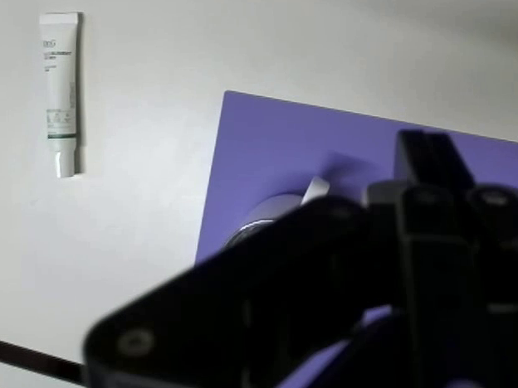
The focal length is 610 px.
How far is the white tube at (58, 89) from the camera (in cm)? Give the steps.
Actual span ≈ 14.2 cm
Edges: (58, 13), (58, 177)
Apparent span = 177 − 13 = 164 px
Distance from the camera = focal length × actual span ÷ apparent span = 610 × 14.2 ÷ 164 = 52.8 cm
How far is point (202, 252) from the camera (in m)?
0.53
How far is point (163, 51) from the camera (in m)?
0.53
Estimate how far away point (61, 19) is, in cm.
53.1
